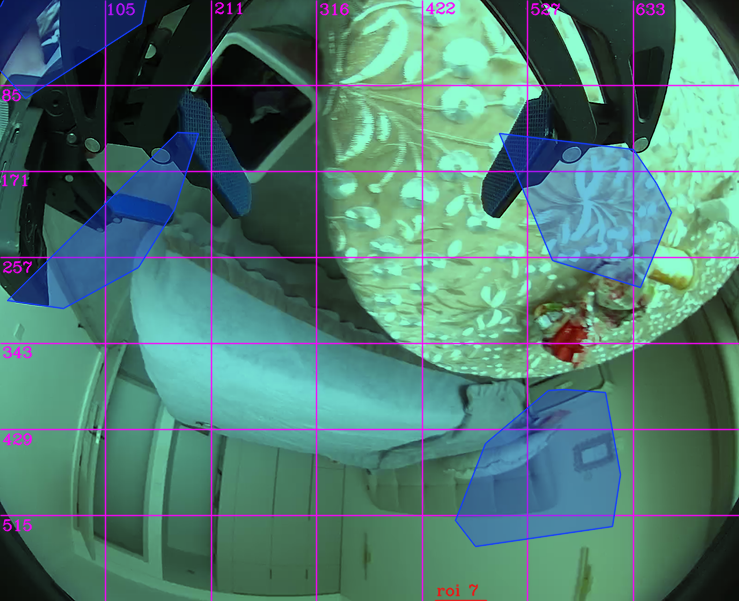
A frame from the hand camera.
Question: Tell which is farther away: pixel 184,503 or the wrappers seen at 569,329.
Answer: pixel 184,503

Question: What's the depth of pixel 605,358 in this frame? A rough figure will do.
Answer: approximately 429 mm

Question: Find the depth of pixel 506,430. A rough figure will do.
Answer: approximately 1191 mm

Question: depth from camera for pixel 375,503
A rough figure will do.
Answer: approximately 2291 mm

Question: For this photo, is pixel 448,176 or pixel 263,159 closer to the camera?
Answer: pixel 448,176

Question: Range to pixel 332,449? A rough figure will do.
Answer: approximately 1696 mm

